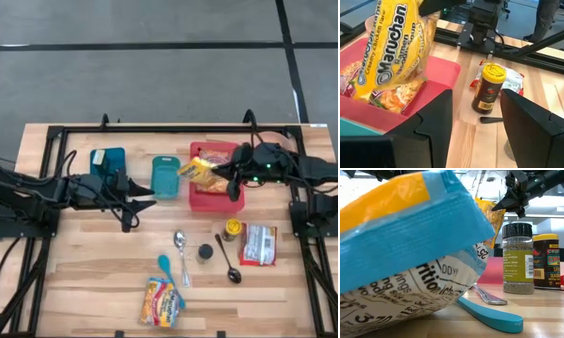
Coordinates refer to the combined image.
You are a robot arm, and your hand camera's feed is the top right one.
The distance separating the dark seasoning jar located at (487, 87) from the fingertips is 27.1 cm.
